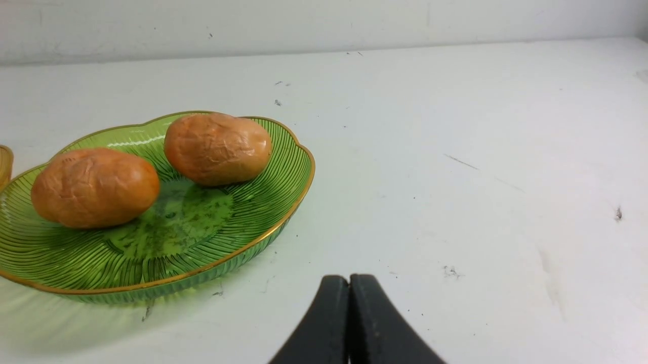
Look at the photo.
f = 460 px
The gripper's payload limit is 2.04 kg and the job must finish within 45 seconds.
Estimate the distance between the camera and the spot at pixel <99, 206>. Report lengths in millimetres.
approximately 344 millimeters
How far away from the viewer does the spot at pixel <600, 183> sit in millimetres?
approximately 406 millimeters
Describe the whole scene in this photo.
A green dish holding brown, potato-like lumps sits on the left of a pale surface. The right side of the surface is clear of objects, and dark gripper fingers reach in from the bottom edge.
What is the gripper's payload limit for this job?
2.04 kg
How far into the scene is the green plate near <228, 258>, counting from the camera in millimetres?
approximately 294 millimeters
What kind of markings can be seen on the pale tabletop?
Scattered dark specks and thin streaks
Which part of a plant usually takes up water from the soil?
The roots usually take up water from the soil.
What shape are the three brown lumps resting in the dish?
There are only two brown lumps in the dish, and both are roughly oval.
